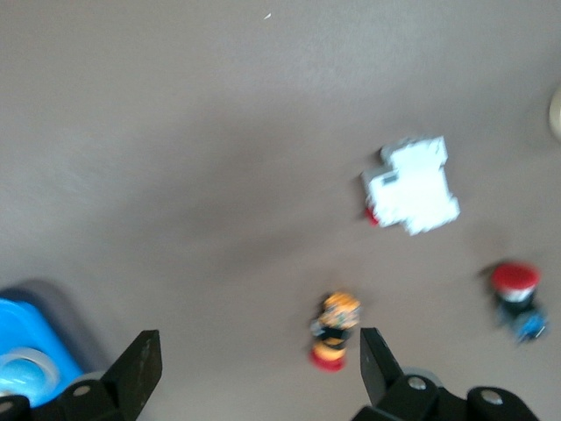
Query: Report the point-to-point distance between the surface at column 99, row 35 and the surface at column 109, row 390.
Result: 11.4 inches
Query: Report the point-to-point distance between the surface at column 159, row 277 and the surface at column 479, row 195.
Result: 13.2 inches
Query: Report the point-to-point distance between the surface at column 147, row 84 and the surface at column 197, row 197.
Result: 4.3 inches
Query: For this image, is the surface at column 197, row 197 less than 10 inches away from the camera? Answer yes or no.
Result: no
